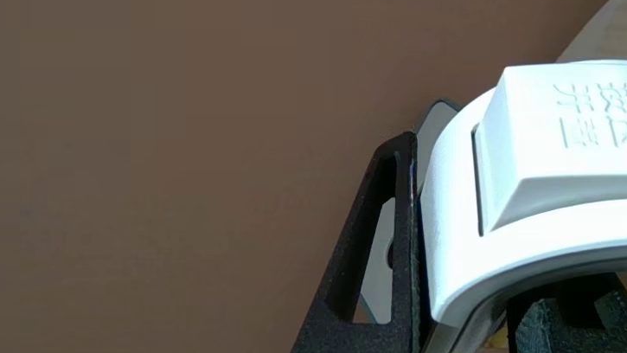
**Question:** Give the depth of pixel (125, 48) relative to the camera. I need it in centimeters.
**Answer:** 37.7 cm.

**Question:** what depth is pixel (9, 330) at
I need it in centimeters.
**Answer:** 42.8 cm.

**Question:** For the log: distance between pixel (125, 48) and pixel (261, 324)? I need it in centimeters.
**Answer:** 24.6 cm.

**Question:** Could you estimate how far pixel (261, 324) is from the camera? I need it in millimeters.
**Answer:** 491 mm.

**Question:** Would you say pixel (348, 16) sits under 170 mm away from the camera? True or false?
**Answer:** False.

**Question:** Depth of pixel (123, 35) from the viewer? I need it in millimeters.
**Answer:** 374 mm.

